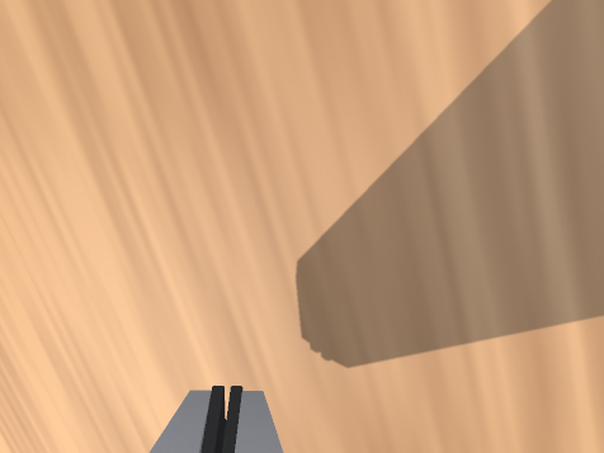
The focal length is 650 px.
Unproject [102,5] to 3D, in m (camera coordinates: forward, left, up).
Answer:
(0.102, 0.032, 0.035)

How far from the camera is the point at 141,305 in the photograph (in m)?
0.13

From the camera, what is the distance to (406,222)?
9.9cm

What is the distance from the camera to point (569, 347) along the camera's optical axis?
0.10 m

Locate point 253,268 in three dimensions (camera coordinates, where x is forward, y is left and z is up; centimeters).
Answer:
(11.7, 0.9, -0.7)

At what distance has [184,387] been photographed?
14.2 cm

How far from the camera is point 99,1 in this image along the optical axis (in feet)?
0.33

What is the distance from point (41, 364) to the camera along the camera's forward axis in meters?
0.16

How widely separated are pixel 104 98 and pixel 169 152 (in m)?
0.01

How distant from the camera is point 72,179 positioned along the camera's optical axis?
0.12 meters

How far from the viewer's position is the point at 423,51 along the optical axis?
85 mm

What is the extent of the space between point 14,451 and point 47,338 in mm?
57

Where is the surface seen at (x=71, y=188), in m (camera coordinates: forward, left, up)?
(0.125, 0.045, 0.007)

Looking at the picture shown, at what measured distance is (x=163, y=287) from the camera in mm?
129
